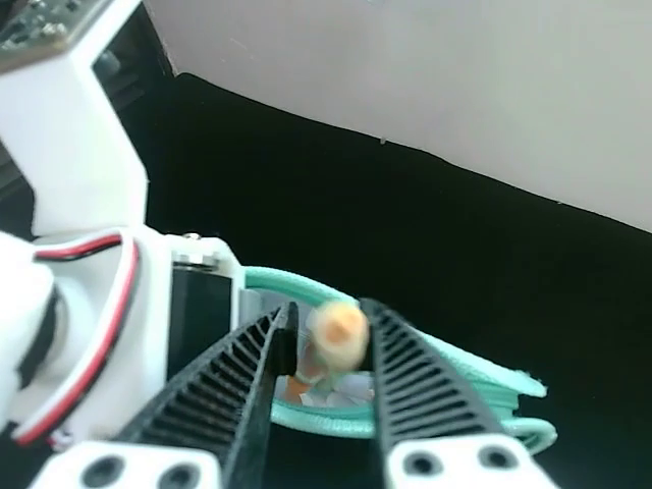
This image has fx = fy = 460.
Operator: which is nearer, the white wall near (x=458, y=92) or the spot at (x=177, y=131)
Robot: The white wall near (x=458, y=92), by the look of it.
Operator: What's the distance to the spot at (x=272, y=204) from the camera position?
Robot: The depth is 48.0 cm.
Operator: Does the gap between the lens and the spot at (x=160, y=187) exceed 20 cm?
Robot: Yes.
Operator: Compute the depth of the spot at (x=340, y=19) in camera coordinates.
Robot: It's about 42.4 cm away.
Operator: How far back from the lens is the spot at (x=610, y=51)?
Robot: Depth: 31.0 cm.
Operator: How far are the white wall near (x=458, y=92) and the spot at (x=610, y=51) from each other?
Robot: Best guess: 12.3 cm.
